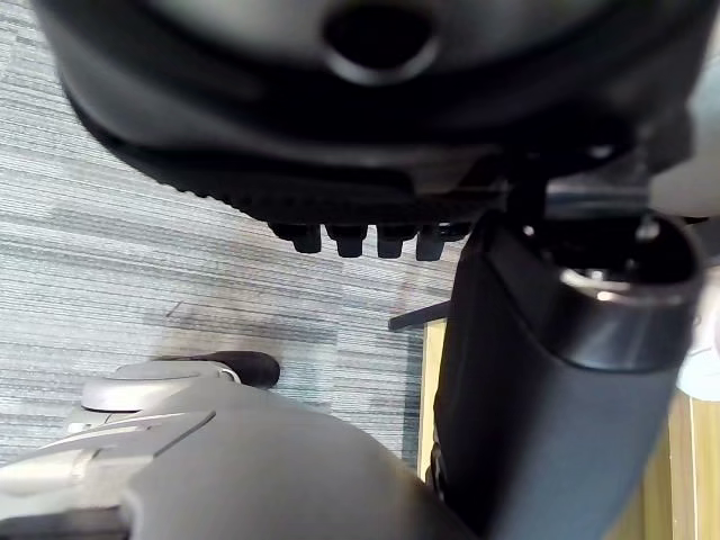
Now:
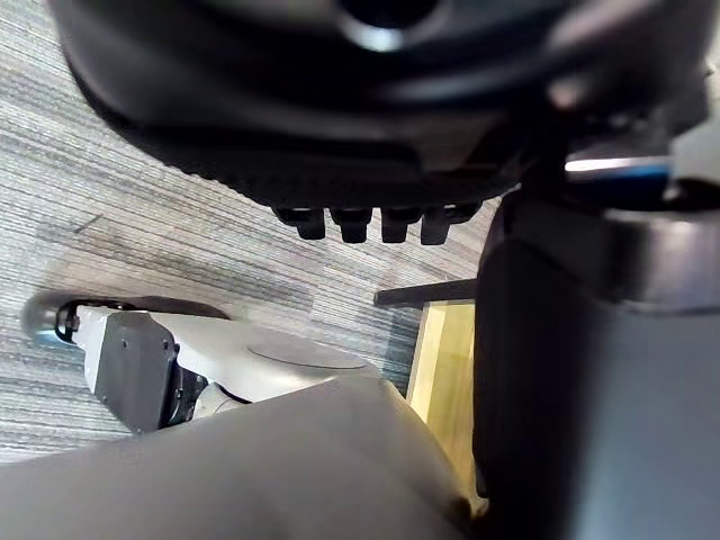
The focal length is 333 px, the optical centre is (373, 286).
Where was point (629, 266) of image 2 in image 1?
moved
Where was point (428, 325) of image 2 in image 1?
[428, 342]
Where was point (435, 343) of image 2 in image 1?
[437, 356]
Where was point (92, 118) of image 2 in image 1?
[168, 238]
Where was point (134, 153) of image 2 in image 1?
[196, 254]
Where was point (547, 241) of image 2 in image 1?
moved
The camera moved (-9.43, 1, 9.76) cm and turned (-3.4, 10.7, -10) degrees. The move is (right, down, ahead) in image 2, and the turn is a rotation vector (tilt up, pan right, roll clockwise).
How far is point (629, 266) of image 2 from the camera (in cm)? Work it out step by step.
In image 1: it moved, so can't triangulate
Depth ≈ 3.7 cm
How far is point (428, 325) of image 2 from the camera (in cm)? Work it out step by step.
In image 1: (428, 342)
Lens distortion: small
With the camera's turn undone = (428, 342) rotated by (3.4, -10.7, 10) degrees = (357, 325)
Shift in x = 357 - 428 = -71 px
Pixels from centre = 357 - 373 = -16 px
Depth = (focal length * move right - pixels from centre * move ahead) / shift = (333 * (-9.43) - (-16) * 9.76) / (-71) = (-3140.19 - (-156.16)) / (-71) = -2984.03 / (-71) = 42.0 cm
